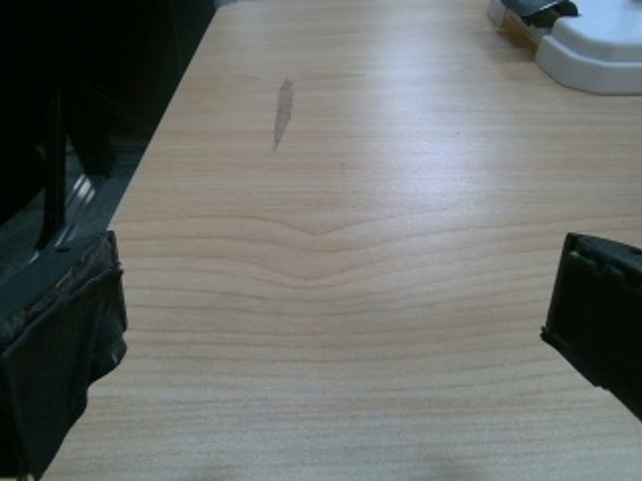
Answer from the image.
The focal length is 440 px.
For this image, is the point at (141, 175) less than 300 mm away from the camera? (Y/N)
Y
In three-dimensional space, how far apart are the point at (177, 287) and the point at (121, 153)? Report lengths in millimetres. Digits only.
1630
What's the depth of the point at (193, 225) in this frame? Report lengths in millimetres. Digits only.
185
